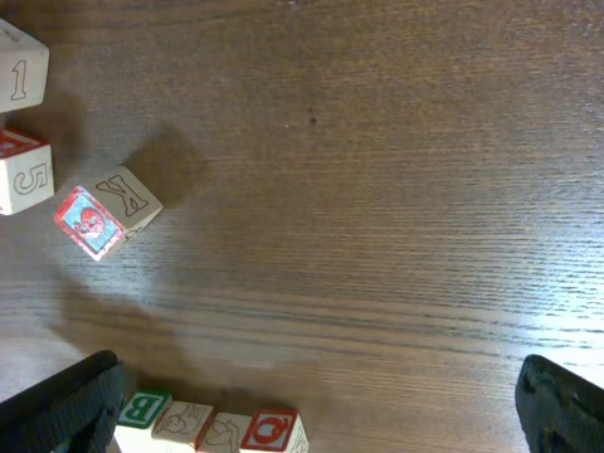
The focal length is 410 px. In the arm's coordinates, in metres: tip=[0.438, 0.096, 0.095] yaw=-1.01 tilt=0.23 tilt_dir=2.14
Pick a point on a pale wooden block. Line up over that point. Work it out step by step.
Pale wooden block: pixel (1, 162)
Going straight down, the gripper lands at: (371, 211)
Error right in the picture ≈ -0.167 m
Error up in the picture ≈ 0.018 m
Picture right, in the arm's axes = (cos(yaw), sin(yaw)) = (cos(-1.01), sin(-1.01)) = (0.532, -0.847)
Picture up, in the arm's axes = (-sin(yaw), cos(yaw)) = (0.847, 0.532)
Move = error right × picture right + error up × picture up = -0.167 × (0.532, -0.847) + 0.018 × (0.847, 0.532) = (-0.074, 0.151) m
Target = tip + move = (0.438, 0.096) + (-0.074, 0.151) = (0.364, 0.247) m
Distance to move = √((-0.074)² + 0.151²) = 0.168 m
Lined up to begin with (within 0.02 m)? 0.168 ≥ 0.02, so no
